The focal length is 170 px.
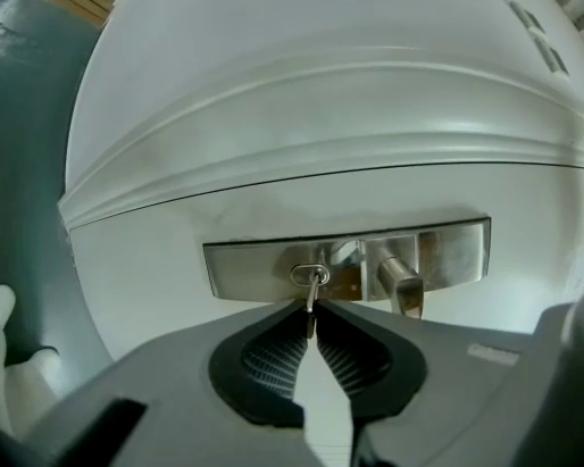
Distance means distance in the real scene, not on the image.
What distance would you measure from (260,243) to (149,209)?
17.2cm

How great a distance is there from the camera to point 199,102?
13.5cm

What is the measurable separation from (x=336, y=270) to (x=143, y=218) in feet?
0.86

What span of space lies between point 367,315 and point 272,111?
0.542ft

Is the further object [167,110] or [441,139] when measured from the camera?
[167,110]

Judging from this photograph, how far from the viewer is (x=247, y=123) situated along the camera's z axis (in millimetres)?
135

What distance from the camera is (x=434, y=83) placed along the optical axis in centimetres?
8.8

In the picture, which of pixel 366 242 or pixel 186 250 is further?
pixel 186 250

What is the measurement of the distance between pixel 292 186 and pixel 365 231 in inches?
3.02

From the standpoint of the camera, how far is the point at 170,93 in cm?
14.7

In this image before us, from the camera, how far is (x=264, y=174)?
0.15m

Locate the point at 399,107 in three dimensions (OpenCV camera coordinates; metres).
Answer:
(0.089, -0.104, 0.105)

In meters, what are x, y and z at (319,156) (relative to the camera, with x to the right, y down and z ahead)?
(0.024, -0.067, 0.139)

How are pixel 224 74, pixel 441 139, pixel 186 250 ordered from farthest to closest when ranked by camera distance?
pixel 186 250, pixel 224 74, pixel 441 139

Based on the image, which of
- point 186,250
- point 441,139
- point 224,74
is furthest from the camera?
point 186,250

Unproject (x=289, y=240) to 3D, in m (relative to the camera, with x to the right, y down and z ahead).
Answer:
(-0.003, 0.006, 0.161)

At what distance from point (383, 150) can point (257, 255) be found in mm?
152

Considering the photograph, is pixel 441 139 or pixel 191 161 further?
pixel 191 161

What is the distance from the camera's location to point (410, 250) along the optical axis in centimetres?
13.3

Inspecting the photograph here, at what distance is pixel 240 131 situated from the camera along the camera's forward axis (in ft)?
0.46

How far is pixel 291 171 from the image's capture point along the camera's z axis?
0.15 meters

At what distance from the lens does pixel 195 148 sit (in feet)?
0.50

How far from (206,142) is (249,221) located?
91 mm
